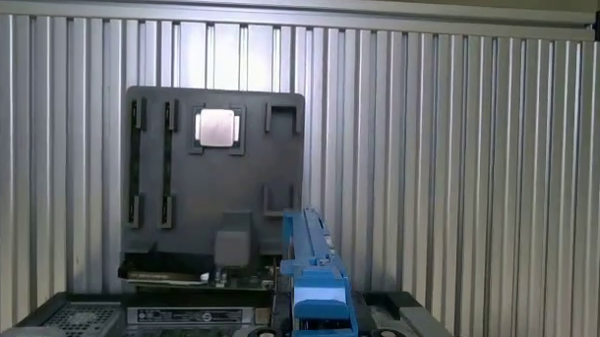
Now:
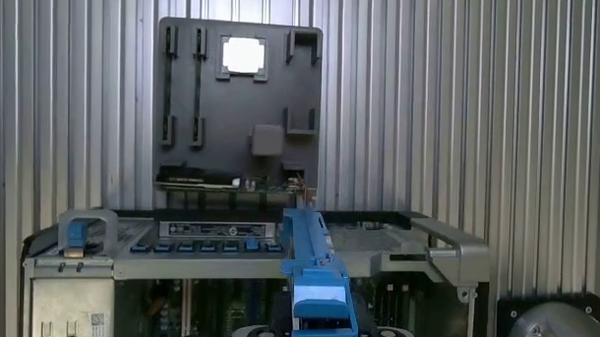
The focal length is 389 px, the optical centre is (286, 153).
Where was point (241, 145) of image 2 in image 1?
[215, 224]
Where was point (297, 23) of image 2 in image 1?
[277, 87]
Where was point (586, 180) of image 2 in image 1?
[598, 250]
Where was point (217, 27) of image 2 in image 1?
[190, 96]
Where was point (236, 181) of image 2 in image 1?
[205, 275]
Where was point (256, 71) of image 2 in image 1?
[231, 144]
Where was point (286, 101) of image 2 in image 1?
[264, 177]
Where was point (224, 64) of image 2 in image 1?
[196, 137]
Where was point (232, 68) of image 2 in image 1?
[205, 142]
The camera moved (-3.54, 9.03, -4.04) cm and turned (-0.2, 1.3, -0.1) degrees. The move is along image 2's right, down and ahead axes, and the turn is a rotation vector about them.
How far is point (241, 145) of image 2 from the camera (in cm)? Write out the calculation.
In image 1: (215, 224)
Lens distortion: small
Corrected for the turn = (215, 224) rotated by (0.2, -1.3, 0.1) degrees = (206, 223)
Parallax in y = 223 - 145 = 78 px
Pixels from centre = 223 - 153 = 70 px
Depth = (focal length * move down - pixels from centre * move ahead) / parallax = (389 * 9.03 - 70 * (-4.04)) / 78 = (3512.67 - (-282.8)) / 78 = 3795.47 / 78 = 48.7 cm
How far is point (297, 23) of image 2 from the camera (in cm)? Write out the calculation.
In image 1: (277, 87)
Lens distortion: small
Corrected for the turn = (277, 87) rotated by (0.2, -1.3, 0.1) degrees = (268, 86)
Parallax in y = 86 - 23 = 63 px
Pixels from centre = 86 - 153 = -67 px
Depth = (focal length * move down - pixels from centre * move ahead) / parallax = (389 * 9.03 - (-67) * (-4.04)) / 63 = (3512.67 - 270.68) / 63 = 3241.99 / 63 = 51.5 cm
